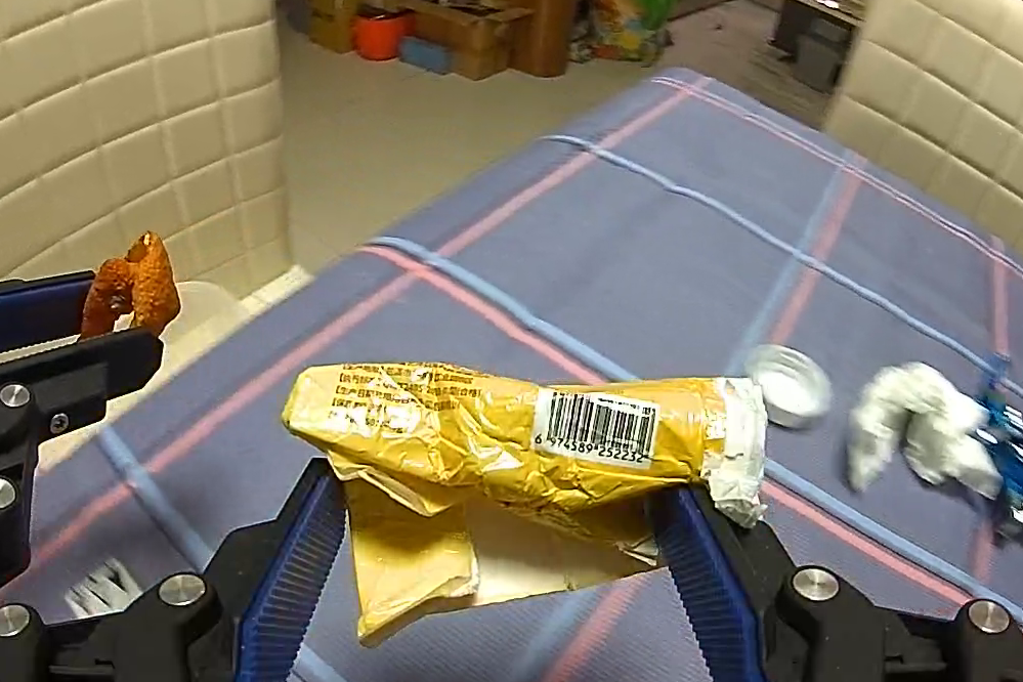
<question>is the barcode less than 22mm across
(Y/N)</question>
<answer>Y.</answer>
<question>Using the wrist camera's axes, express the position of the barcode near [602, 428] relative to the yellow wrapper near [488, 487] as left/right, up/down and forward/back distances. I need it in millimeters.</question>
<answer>19mm right, 10mm up, 0mm forward.</answer>
